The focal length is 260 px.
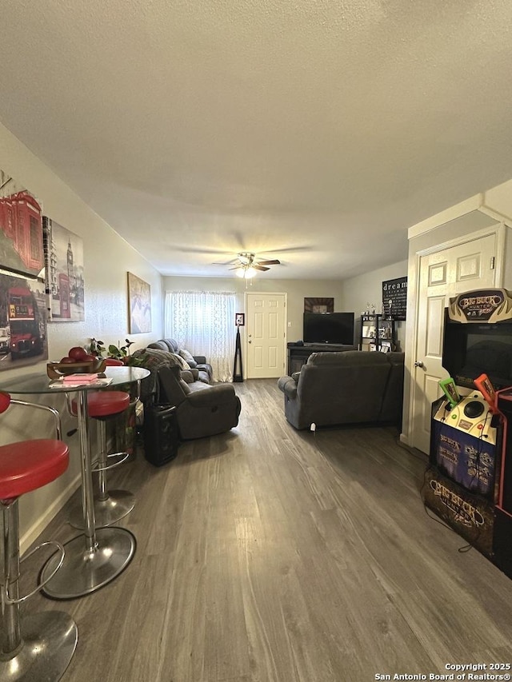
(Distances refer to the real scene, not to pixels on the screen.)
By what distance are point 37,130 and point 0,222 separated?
58cm

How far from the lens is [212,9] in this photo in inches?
35.2

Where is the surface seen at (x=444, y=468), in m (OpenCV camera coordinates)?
(1.34, 0.91, 1.87)

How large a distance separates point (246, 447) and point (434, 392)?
6.66ft

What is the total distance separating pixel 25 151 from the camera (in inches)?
63.6

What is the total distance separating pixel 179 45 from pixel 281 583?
2483mm

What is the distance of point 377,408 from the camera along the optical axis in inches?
132

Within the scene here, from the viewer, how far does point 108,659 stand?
1.06 meters

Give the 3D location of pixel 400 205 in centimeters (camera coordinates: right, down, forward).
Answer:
(131, -123, 239)

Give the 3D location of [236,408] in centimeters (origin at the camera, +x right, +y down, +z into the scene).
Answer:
(-24, 83, 327)

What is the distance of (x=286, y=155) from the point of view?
65.9 inches

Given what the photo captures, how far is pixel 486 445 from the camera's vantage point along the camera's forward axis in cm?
161

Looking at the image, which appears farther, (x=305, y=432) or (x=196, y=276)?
(x=196, y=276)

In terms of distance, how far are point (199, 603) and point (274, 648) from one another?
0.39 m

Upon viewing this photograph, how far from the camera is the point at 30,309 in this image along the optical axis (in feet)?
5.35

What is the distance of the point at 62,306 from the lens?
78.4 inches

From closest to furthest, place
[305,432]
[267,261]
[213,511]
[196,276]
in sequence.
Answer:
1. [213,511]
2. [305,432]
3. [267,261]
4. [196,276]

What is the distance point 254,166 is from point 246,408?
11.1 feet

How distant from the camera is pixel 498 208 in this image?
82.0 inches

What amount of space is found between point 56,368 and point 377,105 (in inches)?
82.4

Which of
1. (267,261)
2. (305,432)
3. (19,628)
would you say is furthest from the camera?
(267,261)

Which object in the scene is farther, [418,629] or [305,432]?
[305,432]

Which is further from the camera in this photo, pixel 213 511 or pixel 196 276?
pixel 196 276
